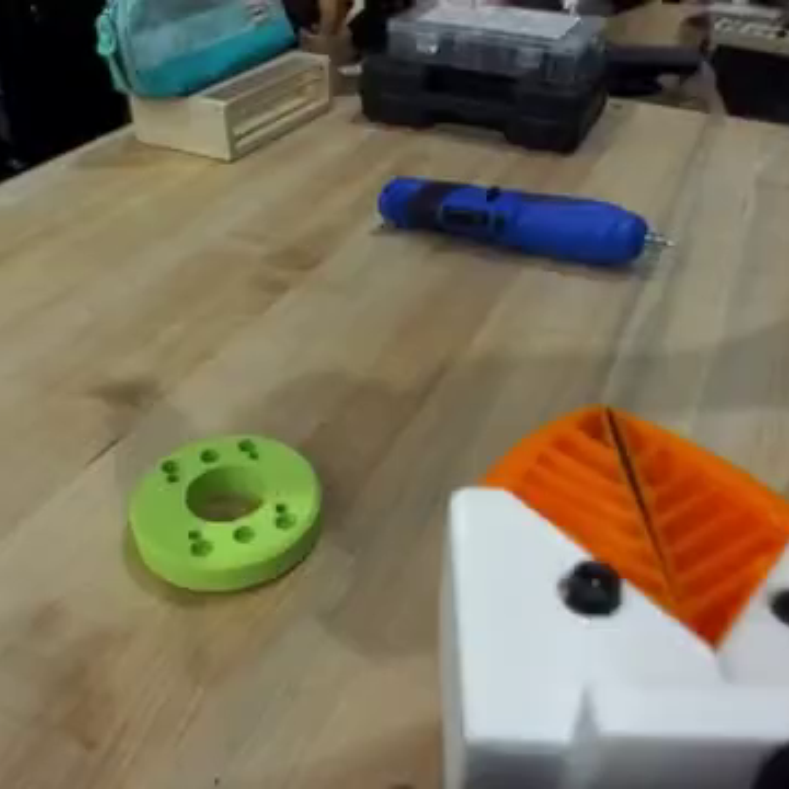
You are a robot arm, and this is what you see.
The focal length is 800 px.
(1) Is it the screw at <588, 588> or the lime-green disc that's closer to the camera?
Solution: screw
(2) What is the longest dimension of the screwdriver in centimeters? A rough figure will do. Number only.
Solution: 23
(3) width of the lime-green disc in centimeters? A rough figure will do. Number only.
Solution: 8
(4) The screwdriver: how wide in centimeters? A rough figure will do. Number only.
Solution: 4
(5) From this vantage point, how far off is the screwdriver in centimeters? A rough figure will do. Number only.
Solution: 58
